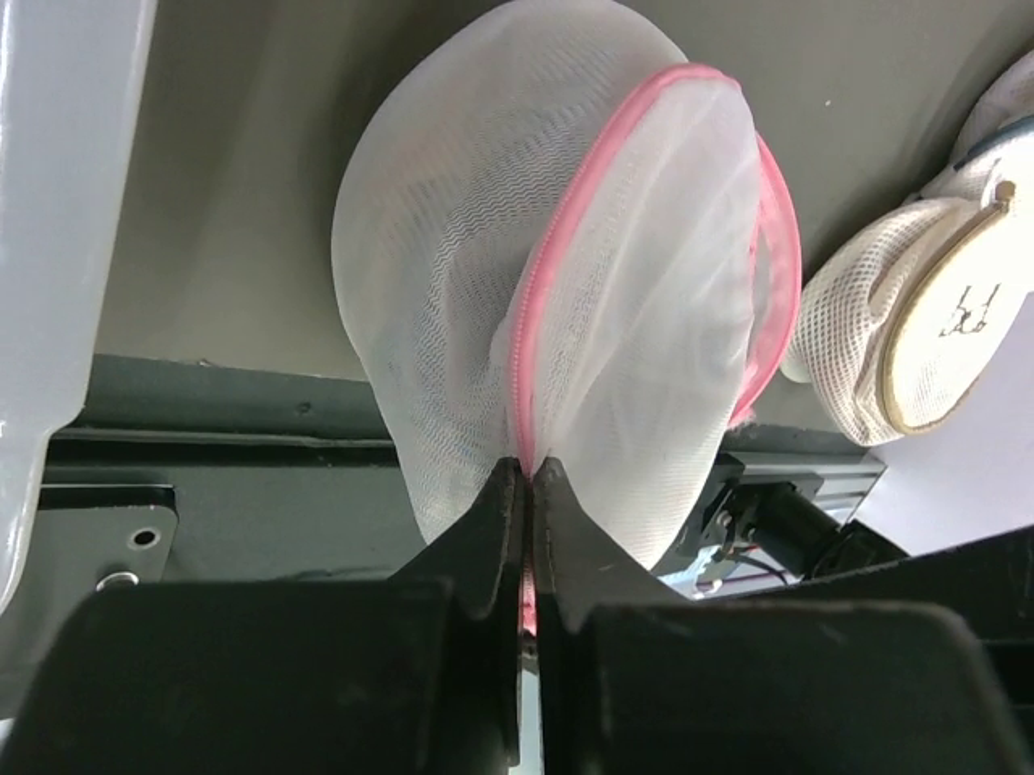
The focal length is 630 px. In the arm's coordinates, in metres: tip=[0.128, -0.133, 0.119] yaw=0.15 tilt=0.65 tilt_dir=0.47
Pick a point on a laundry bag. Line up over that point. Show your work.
Laundry bag: pixel (569, 246)
Spot straight below the gripper: (502, 442)
Error right in the picture ≈ 0.026 m
Error up in the picture ≈ 0.043 m
Picture right, in the arm's axes = (cos(yaw), sin(yaw)) = (cos(0.15), sin(0.15)) = (0.989, 0.149)
Picture up, in the arm's axes = (-sin(yaw), cos(yaw)) = (-0.149, 0.989)
Move = error right × picture right + error up × picture up = 0.026 × (0.989, 0.149) + 0.043 × (-0.149, 0.989) = (0.019, 0.046) m
New position = tip + move = (0.128, -0.133) + (0.019, 0.046) = (0.147, -0.087) m
Length of the move = √(0.019² + 0.046²) = 0.050 m
Lined up to begin with (within 0.02 m)? 0.050 ≥ 0.02, so no
